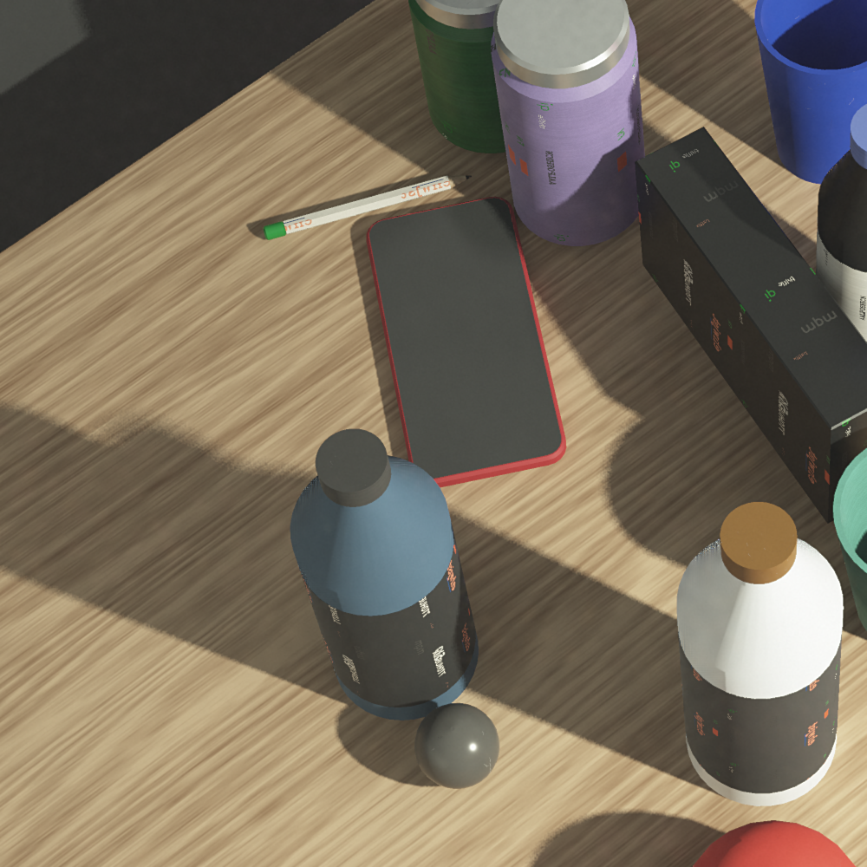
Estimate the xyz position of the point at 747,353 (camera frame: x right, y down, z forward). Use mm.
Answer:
(148, -38, 1247)

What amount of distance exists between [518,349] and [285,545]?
0.152 metres

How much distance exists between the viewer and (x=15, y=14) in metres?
1.524

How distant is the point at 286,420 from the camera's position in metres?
1.324

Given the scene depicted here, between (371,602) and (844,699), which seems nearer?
(371,602)

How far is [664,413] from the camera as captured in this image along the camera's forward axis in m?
1.302

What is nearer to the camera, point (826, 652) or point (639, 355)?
point (826, 652)

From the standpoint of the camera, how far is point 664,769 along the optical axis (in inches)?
47.63

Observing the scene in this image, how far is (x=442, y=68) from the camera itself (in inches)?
52.45

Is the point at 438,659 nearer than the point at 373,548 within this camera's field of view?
No

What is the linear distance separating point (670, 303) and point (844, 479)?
0.191 meters

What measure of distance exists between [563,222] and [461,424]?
0.118 metres

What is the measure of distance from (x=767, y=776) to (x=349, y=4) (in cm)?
72.8

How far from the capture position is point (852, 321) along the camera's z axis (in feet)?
4.074

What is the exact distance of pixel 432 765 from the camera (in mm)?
1192

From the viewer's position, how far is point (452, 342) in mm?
1326

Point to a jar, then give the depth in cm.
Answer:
(570, 115), 125.4 cm

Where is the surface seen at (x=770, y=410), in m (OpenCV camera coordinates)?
(0.160, -0.011, 1.259)

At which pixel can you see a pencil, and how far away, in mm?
[361,206], 1375 mm
